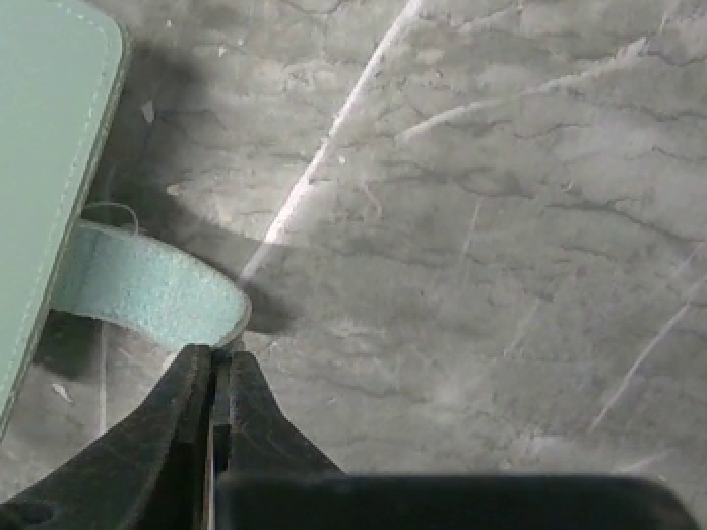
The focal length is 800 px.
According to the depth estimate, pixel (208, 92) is 0.17 m from the camera.
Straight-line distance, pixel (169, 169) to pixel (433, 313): 0.06 m.
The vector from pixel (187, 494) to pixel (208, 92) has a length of 0.10 m.
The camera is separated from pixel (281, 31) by 0.16 m.
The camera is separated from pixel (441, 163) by 0.16 m.
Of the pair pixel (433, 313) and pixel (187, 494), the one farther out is pixel (433, 313).
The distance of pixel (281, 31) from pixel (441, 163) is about 0.04 m.
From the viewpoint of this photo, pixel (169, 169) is 0.17 m away.
